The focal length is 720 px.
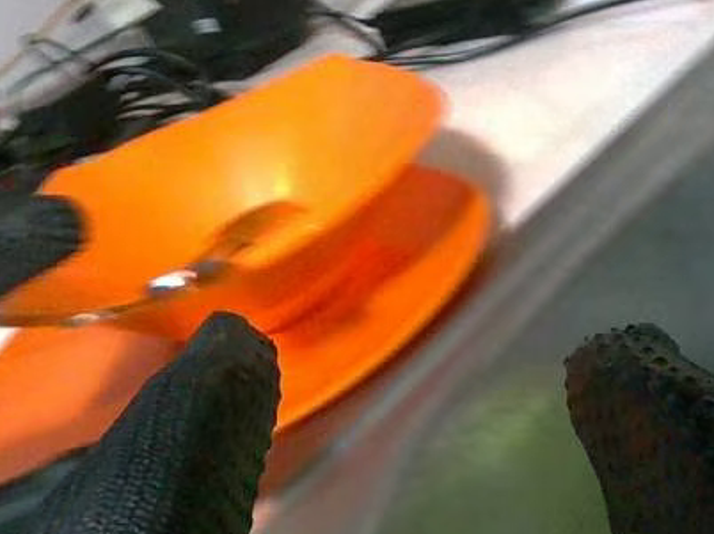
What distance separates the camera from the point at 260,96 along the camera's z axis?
352 millimetres

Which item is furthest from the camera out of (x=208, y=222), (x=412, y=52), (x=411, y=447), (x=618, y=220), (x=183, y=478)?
(x=412, y=52)

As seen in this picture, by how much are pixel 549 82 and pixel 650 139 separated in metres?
0.105

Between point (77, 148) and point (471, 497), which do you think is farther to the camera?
point (77, 148)

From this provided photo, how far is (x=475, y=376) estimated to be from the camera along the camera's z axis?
22.9cm

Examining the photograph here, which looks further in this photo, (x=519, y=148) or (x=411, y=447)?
(x=519, y=148)

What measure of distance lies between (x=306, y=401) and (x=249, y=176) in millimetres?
158

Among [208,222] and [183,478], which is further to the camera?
[208,222]

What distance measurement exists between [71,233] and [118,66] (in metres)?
0.444

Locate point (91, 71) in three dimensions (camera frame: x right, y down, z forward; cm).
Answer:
(-19.8, -14.6, 54.5)

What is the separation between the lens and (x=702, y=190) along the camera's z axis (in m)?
0.289

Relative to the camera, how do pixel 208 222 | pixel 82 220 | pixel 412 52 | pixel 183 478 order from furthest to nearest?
pixel 412 52 → pixel 208 222 → pixel 82 220 → pixel 183 478

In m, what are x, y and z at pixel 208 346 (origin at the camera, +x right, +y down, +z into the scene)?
(-0.018, 0.010, 0.087)

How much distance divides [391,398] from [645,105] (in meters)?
0.201

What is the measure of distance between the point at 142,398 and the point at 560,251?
212mm

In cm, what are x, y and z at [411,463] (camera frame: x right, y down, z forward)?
(1.6, 5.9, 20.9)

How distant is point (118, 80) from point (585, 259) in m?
0.431

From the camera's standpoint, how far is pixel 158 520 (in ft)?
0.200

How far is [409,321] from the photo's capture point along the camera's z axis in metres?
0.230

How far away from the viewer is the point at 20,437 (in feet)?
0.886

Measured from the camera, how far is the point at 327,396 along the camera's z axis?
0.715ft

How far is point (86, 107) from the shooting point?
1.730 ft

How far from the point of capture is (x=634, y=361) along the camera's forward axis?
8.6 cm
